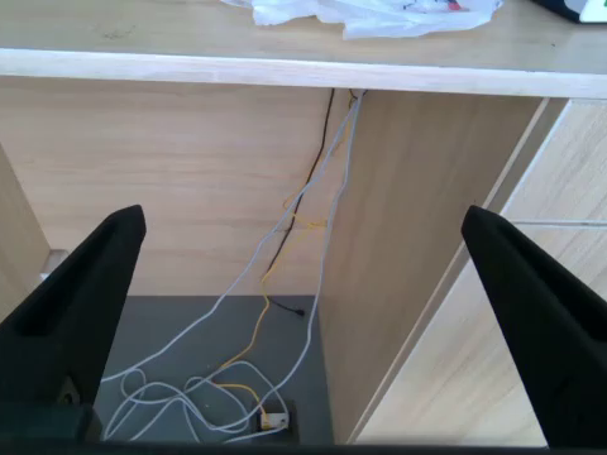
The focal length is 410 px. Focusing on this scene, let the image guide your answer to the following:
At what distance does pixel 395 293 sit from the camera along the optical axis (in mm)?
659

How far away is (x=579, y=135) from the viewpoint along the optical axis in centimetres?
37.6

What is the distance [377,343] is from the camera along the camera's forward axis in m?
0.737

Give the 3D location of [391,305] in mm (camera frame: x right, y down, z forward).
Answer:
(136, 125, 677)

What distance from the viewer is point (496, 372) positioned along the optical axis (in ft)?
2.152

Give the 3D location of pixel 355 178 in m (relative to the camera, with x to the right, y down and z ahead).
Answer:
(0.102, -0.097, 0.867)

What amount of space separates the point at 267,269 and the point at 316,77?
917 millimetres

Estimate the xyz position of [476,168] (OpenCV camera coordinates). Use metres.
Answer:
(0.175, -0.060, 0.445)

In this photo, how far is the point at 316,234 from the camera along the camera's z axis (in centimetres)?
109.2

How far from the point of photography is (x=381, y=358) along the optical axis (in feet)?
2.369

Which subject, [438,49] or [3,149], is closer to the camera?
[438,49]

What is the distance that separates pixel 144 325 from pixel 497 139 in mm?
1051

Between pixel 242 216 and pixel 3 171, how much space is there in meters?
0.531

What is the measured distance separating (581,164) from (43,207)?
1.055 meters

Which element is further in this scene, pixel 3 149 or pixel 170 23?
pixel 3 149

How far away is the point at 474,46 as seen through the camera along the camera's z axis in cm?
33.6

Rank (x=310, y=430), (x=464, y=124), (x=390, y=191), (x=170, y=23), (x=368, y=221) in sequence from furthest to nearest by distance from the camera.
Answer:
(x=310, y=430), (x=368, y=221), (x=390, y=191), (x=464, y=124), (x=170, y=23)

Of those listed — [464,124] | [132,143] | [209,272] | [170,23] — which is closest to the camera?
[170,23]

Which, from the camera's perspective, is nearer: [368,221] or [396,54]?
[396,54]

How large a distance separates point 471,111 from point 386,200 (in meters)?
0.256

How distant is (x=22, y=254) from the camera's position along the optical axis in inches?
36.41

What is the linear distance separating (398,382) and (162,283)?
0.796 metres

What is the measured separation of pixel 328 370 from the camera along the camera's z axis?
111.2 cm
